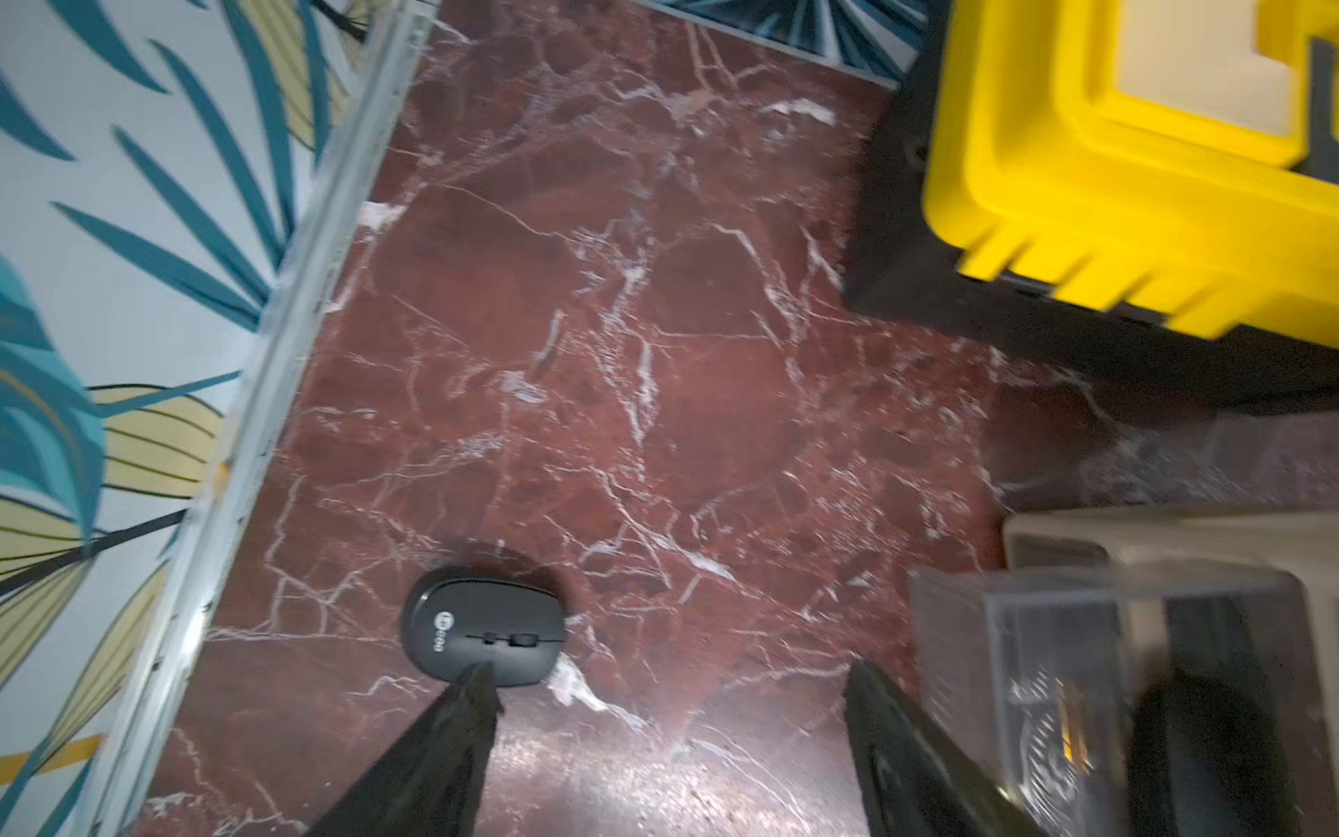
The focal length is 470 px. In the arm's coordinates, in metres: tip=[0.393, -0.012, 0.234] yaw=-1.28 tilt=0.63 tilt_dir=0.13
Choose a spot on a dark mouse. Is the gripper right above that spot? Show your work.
Dark mouse: at (471, 617)
Spot straight below the gripper: (631, 549)
Gap right in the image: about -0.094 m
Gap up in the image: about -0.031 m
Image right, in the arm's axes = (cos(yaw), sin(yaw)) = (cos(-1.28), sin(-1.28)) = (0.287, -0.958)
Image up, in the arm's axes = (-sin(yaw), cos(yaw)) = (0.958, 0.287)
Move = gap right * image right + gap up * image up = -0.094 * (0.287, -0.958) + (-0.031) * (0.958, 0.287) = (-0.057, 0.081) m
Goal = tip + move = (0.393, -0.012) + (-0.057, 0.081) = (0.336, 0.069) m
Length of the move = sqrt((-0.057)^2 + 0.081^2) = 0.099 m
Lined up (within 0.02 m)? 0.099 >= 0.02, so no
